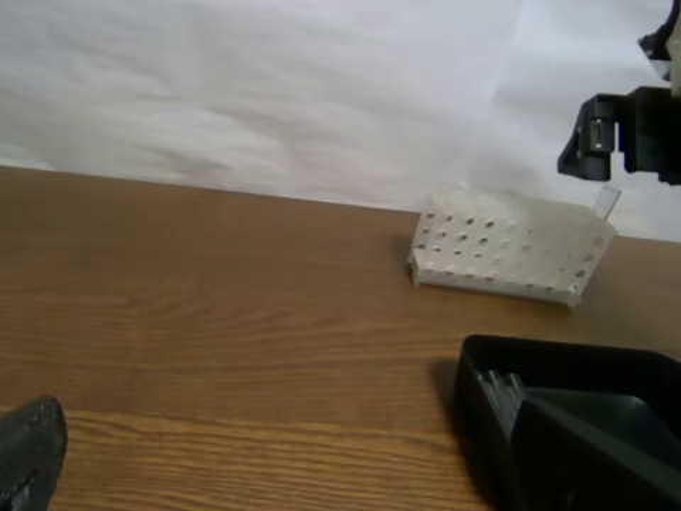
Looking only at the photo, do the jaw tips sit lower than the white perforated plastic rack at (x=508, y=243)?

Yes

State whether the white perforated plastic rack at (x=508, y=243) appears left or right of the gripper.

Right

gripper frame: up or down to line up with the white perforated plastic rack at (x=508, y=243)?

Down

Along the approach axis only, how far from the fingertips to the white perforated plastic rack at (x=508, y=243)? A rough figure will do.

0.36 m

